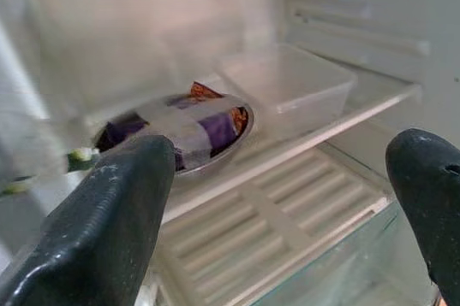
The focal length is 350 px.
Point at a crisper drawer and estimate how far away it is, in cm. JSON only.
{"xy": [224, 254], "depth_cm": 42.9}
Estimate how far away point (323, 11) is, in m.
0.497
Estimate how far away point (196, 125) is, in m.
0.323
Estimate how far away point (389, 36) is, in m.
0.428
